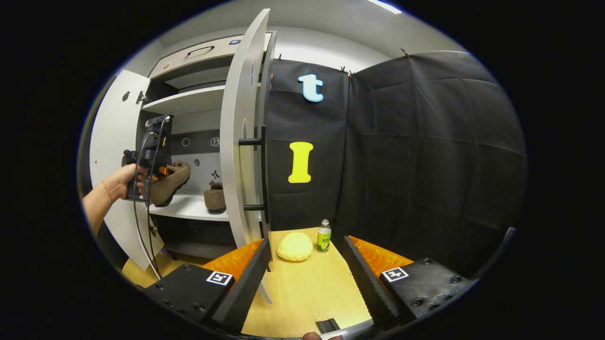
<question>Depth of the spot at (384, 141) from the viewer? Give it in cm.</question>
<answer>Approx. 82.4 cm.</answer>
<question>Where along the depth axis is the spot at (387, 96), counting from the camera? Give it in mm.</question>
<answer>Approx. 728 mm.</answer>
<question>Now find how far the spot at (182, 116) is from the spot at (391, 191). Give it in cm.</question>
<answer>Approx. 125.9 cm.</answer>
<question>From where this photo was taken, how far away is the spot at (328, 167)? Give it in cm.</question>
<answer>Approx. 119.0 cm.</answer>
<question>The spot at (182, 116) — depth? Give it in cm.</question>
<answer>Approx. 53.6 cm.</answer>
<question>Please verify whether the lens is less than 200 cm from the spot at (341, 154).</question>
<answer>Yep.</answer>
